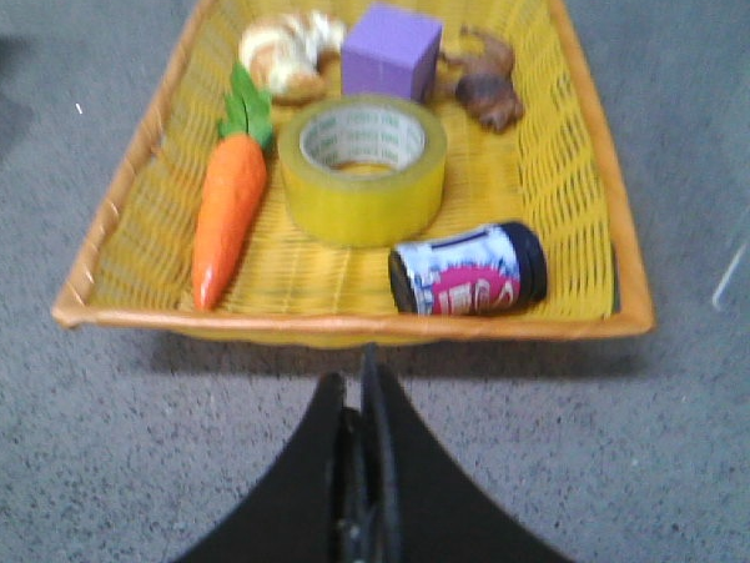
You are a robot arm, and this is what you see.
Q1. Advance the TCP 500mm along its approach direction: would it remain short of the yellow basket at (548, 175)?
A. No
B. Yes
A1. A

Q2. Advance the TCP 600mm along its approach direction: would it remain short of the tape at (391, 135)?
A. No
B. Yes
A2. A

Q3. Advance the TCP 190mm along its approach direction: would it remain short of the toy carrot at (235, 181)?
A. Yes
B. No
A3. A

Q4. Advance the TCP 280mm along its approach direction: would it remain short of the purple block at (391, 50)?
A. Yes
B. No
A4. A

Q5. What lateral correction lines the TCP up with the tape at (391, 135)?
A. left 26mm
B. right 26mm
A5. B

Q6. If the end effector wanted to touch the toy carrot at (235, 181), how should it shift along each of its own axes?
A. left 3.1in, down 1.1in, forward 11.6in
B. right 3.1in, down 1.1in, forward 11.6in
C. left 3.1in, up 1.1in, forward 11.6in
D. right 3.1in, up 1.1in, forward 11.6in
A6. A

